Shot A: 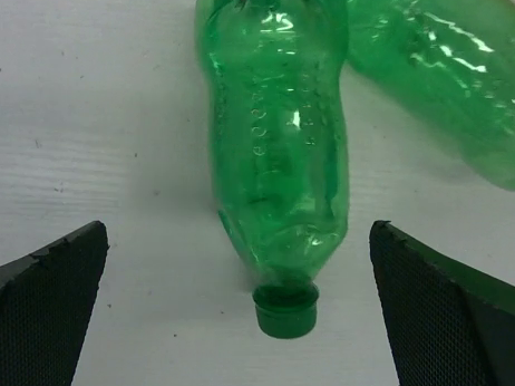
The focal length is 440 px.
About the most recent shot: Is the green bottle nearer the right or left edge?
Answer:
Right
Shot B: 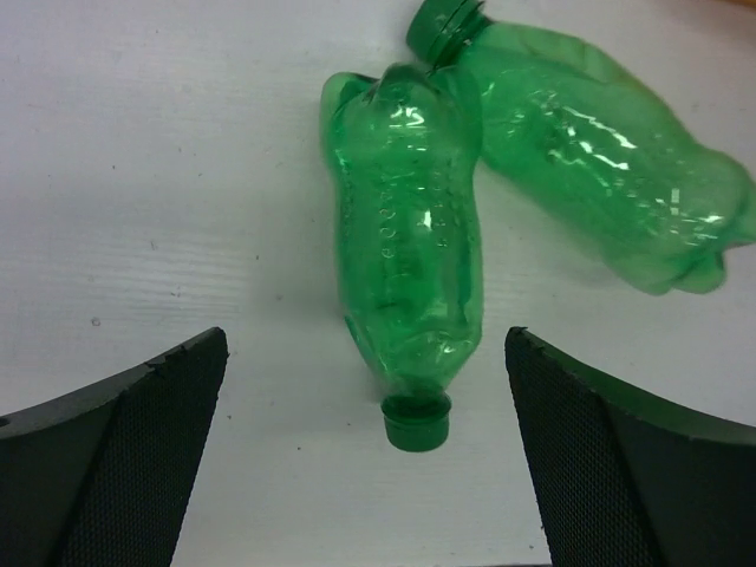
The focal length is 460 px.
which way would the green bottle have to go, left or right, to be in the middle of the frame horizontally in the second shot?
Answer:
Left
